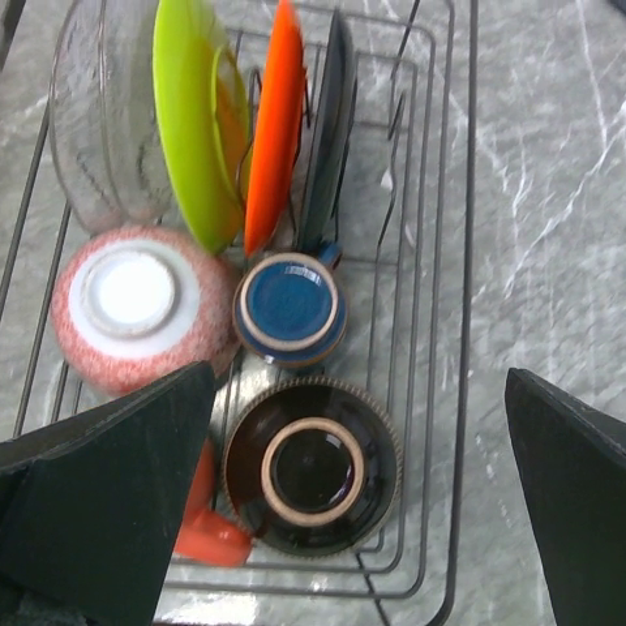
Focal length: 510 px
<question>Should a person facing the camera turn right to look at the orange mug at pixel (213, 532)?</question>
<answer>Yes.</answer>
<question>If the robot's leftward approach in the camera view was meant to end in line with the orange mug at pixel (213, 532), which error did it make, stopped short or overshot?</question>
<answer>Stopped short.</answer>
